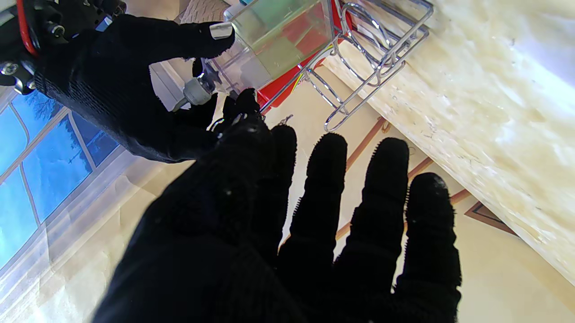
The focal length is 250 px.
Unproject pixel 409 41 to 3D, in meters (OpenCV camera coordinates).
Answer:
(0.098, -0.098, 0.193)

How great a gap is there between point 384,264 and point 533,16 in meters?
0.129

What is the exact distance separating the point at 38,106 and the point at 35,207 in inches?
13.77

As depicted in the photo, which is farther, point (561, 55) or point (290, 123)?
point (290, 123)

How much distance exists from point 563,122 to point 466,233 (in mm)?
278

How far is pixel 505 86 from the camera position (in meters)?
0.151

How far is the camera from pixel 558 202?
19.5 cm

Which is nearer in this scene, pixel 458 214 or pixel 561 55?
pixel 561 55

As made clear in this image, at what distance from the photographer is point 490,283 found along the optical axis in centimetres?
33.4

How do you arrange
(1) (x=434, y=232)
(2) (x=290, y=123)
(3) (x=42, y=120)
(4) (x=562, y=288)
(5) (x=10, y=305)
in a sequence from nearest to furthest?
(1) (x=434, y=232), (4) (x=562, y=288), (2) (x=290, y=123), (5) (x=10, y=305), (3) (x=42, y=120)

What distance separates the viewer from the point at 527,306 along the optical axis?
313 millimetres

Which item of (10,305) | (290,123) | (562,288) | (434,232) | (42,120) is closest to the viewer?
(434,232)

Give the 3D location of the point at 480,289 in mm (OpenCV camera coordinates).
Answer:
(272, 172, 337)

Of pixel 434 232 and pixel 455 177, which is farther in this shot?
pixel 455 177

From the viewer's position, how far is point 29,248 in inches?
23.08

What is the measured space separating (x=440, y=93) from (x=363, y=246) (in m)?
0.180

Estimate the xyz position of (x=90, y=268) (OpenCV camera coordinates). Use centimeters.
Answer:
(-40.9, 21.7, 51.1)

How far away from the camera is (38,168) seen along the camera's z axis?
658mm

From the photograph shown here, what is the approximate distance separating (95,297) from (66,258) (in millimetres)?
127

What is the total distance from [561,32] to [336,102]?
381 mm

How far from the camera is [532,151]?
0.175 meters

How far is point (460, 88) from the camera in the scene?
0.188 meters

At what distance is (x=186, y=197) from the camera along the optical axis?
64mm
